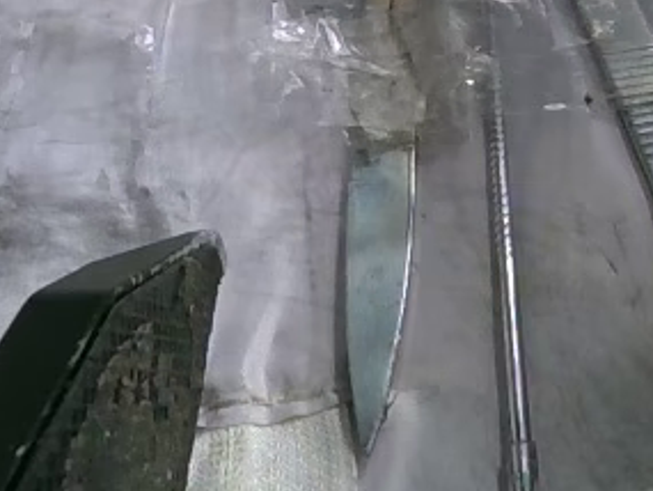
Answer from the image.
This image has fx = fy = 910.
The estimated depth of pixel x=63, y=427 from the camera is 67 mm.
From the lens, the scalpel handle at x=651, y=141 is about 110 mm away.
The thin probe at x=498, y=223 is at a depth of 109 mm.
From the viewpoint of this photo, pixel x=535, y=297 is 102 mm away.
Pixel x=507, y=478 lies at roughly 90 mm from the camera.
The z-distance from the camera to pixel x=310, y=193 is 116 mm.
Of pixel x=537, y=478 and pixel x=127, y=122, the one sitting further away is pixel x=127, y=122.
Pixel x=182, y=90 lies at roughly 130 mm from the camera.
